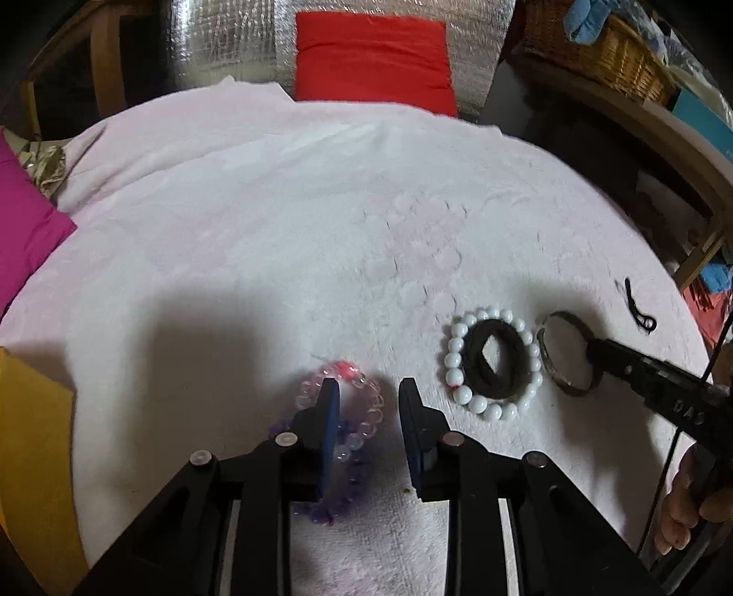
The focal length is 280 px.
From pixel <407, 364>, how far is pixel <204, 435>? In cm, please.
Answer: About 10.8 cm
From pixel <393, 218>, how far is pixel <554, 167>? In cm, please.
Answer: About 46.1 cm
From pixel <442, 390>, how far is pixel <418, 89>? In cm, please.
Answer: About 66.9 cm
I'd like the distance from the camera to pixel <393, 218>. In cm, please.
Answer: About 20.6 cm
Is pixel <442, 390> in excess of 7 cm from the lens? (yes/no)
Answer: Yes
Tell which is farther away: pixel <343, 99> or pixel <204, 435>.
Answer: Pixel <343, 99>
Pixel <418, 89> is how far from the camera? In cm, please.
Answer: About 49.0 cm
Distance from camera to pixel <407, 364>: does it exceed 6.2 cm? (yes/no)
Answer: Yes
